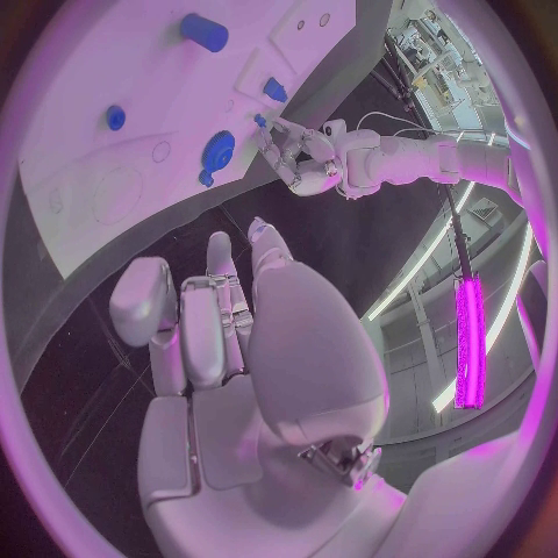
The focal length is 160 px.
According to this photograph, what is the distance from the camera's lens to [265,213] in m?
0.932

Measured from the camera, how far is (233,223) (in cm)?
102.3

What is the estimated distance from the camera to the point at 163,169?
151mm

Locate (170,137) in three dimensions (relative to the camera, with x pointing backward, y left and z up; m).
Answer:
(-0.127, 0.116, 0.127)

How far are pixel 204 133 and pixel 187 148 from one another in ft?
0.090

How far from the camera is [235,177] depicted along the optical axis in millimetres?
355

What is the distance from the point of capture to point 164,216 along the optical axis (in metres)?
0.224

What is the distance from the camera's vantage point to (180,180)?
197 mm

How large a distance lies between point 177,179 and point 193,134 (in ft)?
0.203

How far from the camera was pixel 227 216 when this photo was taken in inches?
39.66

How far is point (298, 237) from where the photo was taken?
3.160 feet

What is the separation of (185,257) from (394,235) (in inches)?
50.04

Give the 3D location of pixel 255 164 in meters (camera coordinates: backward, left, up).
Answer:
(-0.389, 0.050, 0.252)

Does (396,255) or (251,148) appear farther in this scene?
(396,255)

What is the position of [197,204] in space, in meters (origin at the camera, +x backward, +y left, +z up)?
(-0.294, 0.160, 0.125)

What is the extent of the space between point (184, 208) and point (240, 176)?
173mm

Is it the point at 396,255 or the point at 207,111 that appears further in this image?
the point at 396,255

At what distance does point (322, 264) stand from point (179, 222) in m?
0.906

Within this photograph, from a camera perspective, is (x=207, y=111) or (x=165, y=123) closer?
(x=165, y=123)

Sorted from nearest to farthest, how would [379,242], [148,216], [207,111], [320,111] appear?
1. [207,111]
2. [148,216]
3. [320,111]
4. [379,242]

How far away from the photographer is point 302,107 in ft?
1.006

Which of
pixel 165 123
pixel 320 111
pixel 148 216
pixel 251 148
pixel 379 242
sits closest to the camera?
pixel 165 123

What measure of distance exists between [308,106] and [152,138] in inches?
15.80
